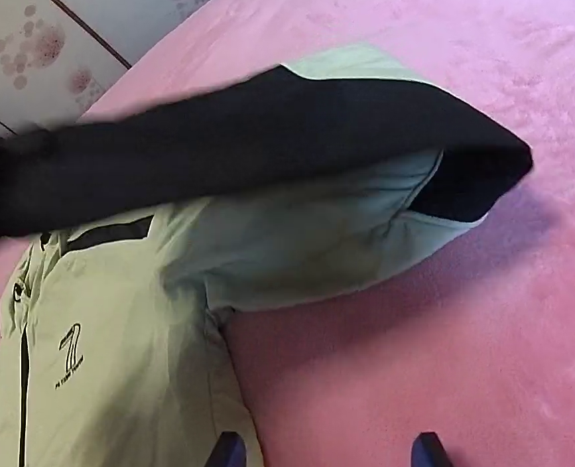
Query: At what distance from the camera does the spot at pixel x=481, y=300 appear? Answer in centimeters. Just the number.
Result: 12.8
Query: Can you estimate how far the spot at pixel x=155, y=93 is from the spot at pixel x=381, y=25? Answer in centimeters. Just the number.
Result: 47.6
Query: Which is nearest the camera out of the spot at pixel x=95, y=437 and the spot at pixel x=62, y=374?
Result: spot at pixel x=95, y=437
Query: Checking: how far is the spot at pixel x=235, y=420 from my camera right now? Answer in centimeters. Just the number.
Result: 15.7
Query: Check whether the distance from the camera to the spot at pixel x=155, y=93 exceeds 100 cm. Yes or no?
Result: No
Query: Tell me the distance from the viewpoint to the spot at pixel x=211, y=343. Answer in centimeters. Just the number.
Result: 19.0
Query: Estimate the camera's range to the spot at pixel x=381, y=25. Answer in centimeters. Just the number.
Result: 30.3
